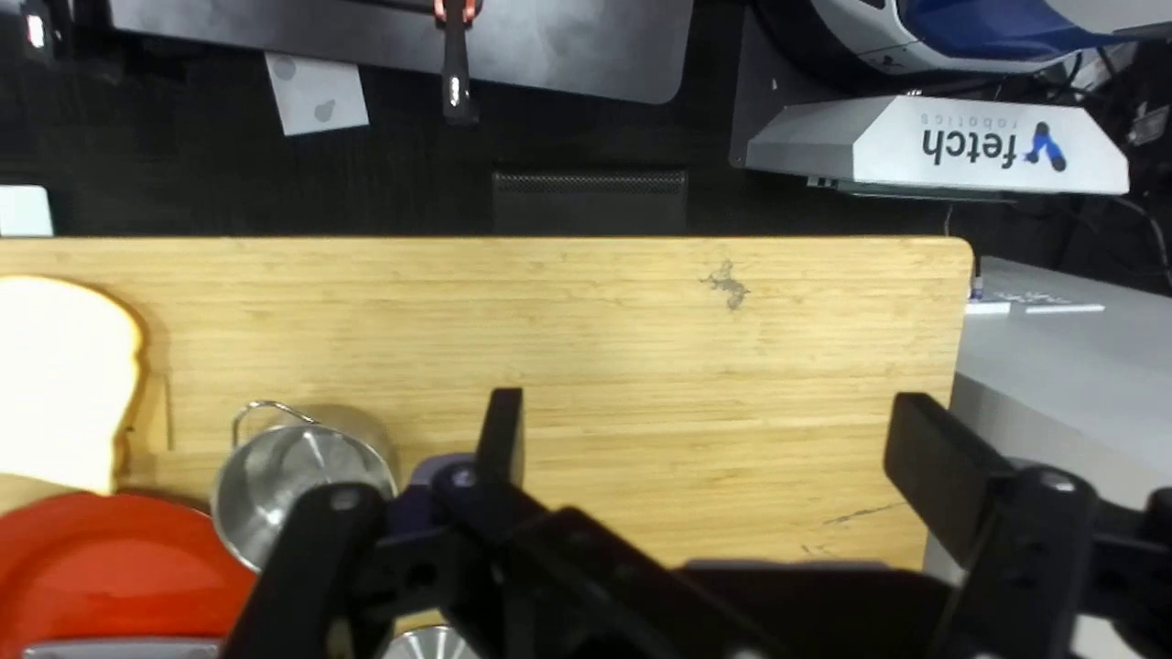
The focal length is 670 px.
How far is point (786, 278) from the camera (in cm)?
52.2
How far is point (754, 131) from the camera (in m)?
1.333
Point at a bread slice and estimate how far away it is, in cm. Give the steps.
Location: (70, 335)
Edges: (70, 284), (70, 487)
Apparent size = 487 - 284 = 203 px
Actual size ≈ 13.8 cm
Depth = focal length × actual size / apparent size = 670 × 13.8 / 203 = 45.5 cm
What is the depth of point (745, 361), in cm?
53.8
